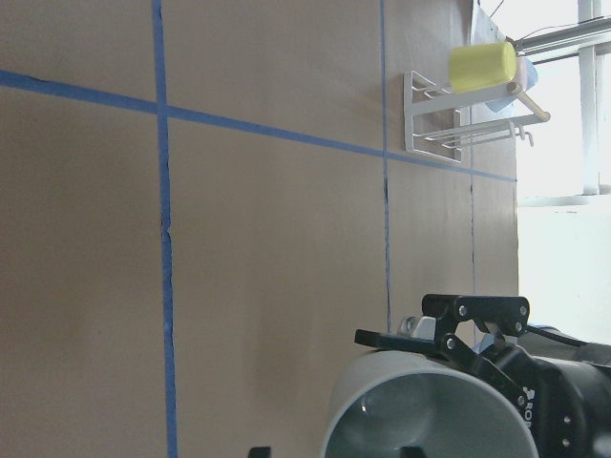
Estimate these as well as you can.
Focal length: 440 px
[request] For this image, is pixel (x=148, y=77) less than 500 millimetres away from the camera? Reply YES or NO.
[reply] YES
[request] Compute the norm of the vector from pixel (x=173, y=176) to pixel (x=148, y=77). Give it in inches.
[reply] 3.3 inches
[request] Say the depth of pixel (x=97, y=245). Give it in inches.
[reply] 13.2 inches
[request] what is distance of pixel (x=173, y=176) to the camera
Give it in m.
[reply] 0.387 metres
